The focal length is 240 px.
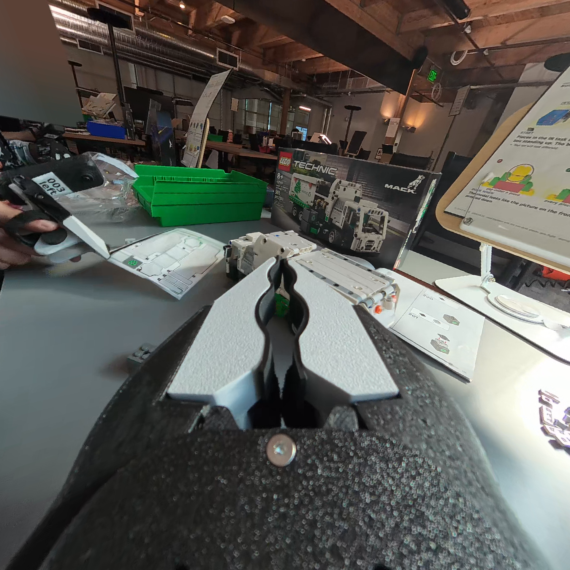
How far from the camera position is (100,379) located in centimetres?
21.1

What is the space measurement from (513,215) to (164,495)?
487 mm

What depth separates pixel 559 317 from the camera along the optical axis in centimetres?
40.5

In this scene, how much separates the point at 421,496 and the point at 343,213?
51.8cm

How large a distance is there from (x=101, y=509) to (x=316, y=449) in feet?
0.131

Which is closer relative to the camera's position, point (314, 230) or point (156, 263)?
point (156, 263)

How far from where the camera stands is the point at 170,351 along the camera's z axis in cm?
7.6

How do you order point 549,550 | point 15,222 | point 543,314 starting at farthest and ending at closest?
point 543,314 > point 15,222 > point 549,550

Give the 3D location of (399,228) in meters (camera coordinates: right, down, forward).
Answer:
(0.214, -0.105, 0.448)

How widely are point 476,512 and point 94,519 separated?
0.216ft

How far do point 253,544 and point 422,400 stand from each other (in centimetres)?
4.9

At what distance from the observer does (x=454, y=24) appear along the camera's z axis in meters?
4.125

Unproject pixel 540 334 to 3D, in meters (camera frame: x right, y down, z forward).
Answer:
(0.385, 0.075, 0.361)

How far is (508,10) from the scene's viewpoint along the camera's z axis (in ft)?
12.218

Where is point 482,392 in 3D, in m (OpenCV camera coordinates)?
(0.211, 0.114, 0.256)

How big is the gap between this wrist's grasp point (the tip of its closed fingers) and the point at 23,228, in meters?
0.341

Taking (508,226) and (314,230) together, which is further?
(314,230)

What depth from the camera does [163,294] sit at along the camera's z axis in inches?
12.94

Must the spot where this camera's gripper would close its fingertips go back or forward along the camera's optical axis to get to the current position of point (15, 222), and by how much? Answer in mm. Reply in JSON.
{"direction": "forward", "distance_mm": 126}

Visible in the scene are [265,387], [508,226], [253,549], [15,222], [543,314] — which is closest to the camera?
[253,549]

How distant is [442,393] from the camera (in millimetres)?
64

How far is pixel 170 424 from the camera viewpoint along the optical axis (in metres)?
0.058

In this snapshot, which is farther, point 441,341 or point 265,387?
point 441,341

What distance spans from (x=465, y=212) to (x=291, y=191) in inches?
14.25

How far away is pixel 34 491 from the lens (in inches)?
5.68

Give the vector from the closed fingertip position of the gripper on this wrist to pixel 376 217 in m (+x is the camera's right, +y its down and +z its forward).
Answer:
(0.181, -0.117, 0.317)

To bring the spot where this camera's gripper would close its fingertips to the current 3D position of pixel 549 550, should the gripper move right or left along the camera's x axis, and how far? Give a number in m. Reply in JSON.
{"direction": "right", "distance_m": 0.169}
